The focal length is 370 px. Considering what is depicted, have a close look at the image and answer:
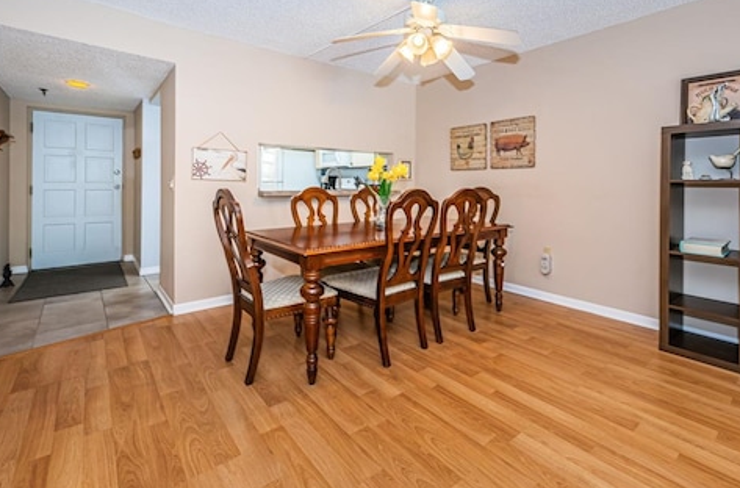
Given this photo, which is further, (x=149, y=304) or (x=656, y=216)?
(x=149, y=304)

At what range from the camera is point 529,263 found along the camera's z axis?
344cm

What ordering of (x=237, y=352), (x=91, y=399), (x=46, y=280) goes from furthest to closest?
(x=46, y=280), (x=237, y=352), (x=91, y=399)

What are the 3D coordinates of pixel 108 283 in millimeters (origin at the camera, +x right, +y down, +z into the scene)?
(-2726, 382, 4296)

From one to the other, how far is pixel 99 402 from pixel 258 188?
2.01 m

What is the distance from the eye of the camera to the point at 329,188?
13.0 feet

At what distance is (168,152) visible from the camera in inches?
131

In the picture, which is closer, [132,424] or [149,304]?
[132,424]

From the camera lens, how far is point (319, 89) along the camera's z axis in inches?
146

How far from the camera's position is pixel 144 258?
4751 mm

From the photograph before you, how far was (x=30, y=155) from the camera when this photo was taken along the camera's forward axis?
15.8ft

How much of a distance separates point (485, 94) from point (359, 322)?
260 cm

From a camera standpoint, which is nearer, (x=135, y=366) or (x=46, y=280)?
(x=135, y=366)

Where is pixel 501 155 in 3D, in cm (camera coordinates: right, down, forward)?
(134, -90, 356)

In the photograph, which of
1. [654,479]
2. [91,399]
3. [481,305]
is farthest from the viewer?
[481,305]

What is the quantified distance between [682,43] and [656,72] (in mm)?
228

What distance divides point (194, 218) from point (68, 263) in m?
3.08

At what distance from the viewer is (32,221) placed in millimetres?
4911

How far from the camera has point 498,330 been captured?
2718 millimetres

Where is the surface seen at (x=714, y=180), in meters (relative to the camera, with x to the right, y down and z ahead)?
(2.06, -0.38, 2.00)

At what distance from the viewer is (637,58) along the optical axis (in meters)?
2.50

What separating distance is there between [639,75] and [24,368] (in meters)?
4.43

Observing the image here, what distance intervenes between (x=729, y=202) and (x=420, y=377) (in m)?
2.30
